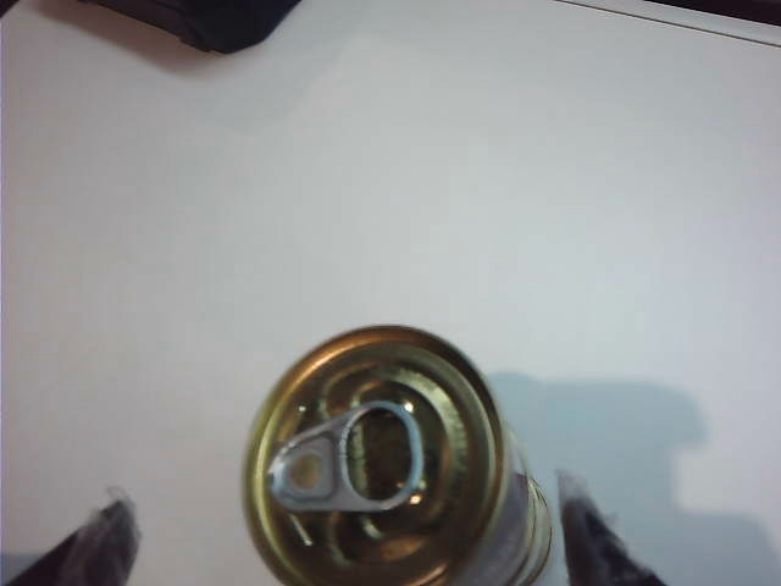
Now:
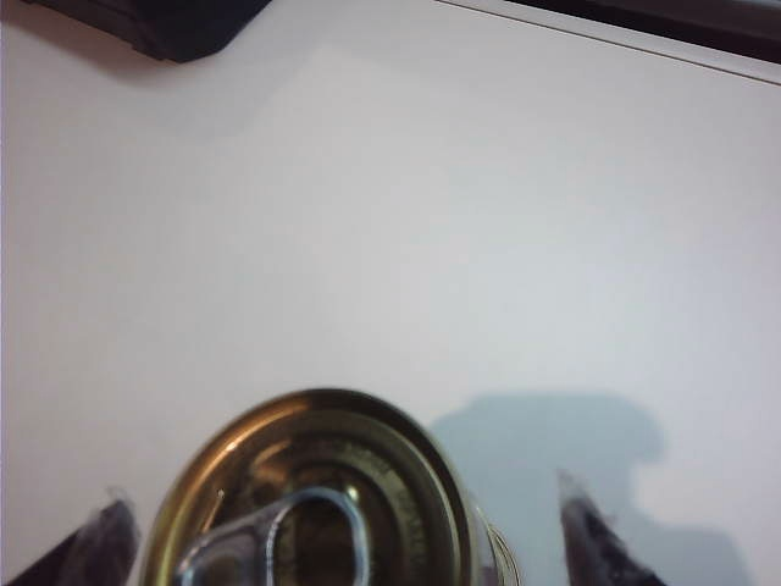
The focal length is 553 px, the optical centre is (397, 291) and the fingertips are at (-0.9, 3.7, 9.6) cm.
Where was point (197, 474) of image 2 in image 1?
[287, 386]
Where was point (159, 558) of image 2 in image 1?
[254, 458]
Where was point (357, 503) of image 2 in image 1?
[412, 412]
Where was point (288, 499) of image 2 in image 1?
[356, 410]
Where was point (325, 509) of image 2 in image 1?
[386, 417]
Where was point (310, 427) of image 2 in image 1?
[371, 357]
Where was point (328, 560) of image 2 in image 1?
[390, 454]
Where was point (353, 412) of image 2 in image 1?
[406, 344]
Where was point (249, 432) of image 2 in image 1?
[326, 361]
